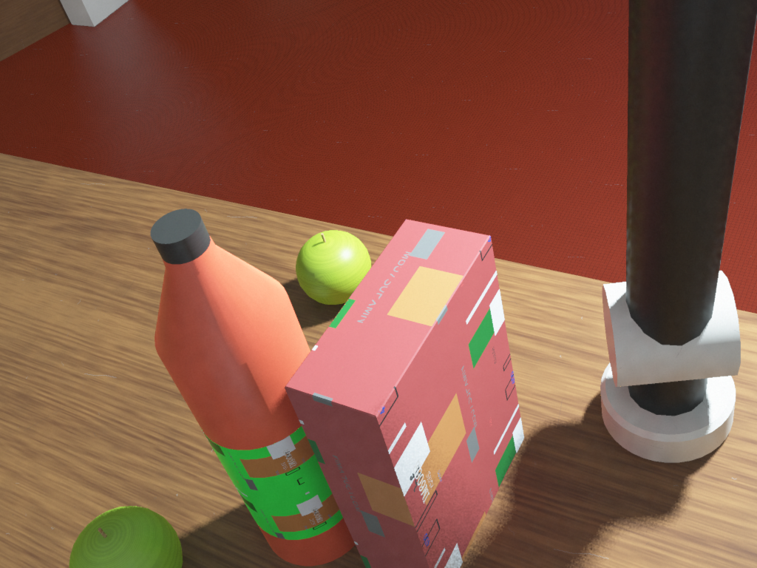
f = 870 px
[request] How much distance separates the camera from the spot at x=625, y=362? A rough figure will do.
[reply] 61 cm
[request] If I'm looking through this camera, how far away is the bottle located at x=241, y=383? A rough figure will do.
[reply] 53 cm
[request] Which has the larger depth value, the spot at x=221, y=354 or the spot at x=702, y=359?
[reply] the spot at x=702, y=359
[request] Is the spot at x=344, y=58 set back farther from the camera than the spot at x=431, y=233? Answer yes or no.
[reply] yes
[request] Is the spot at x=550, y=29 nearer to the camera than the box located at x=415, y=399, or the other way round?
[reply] the box located at x=415, y=399
